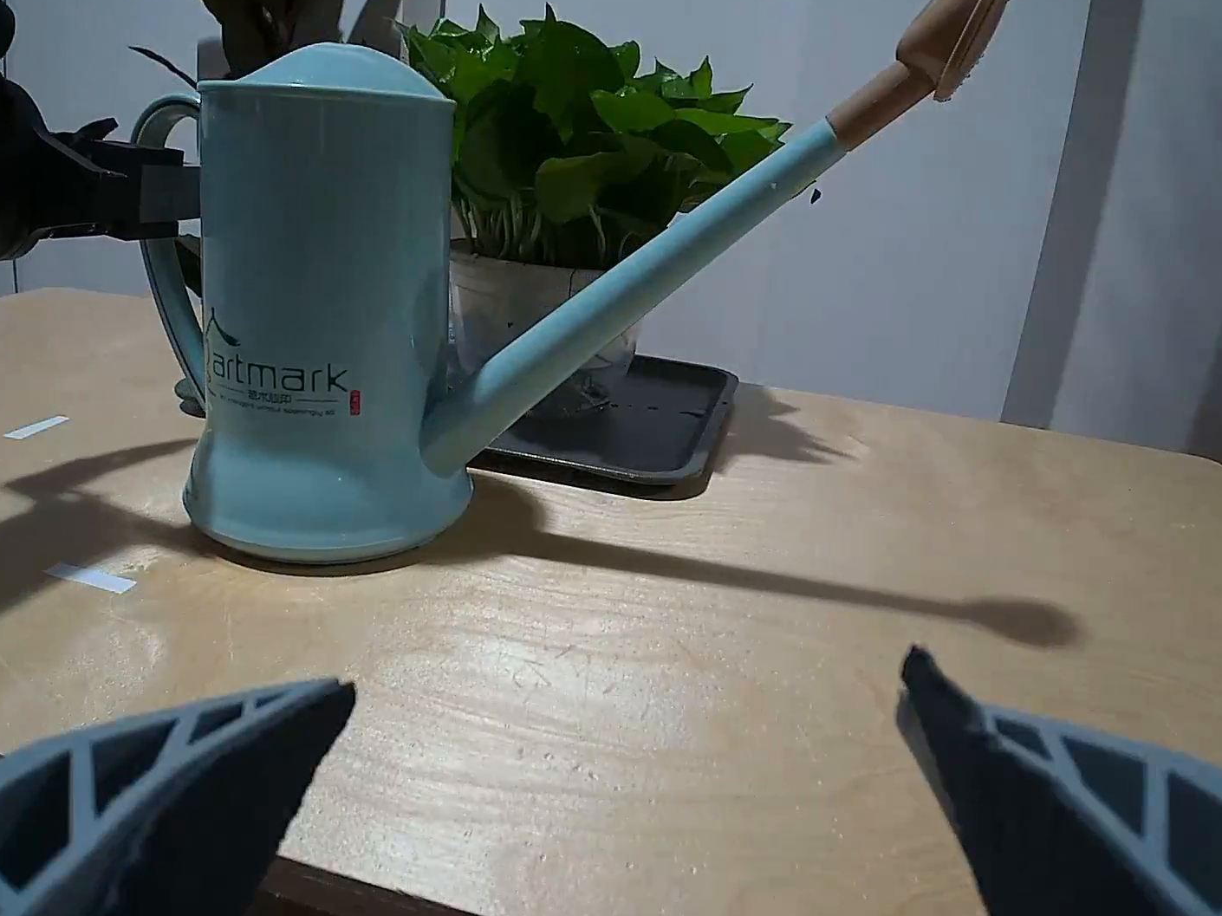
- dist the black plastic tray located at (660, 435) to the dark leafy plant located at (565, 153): 20.3 centimetres
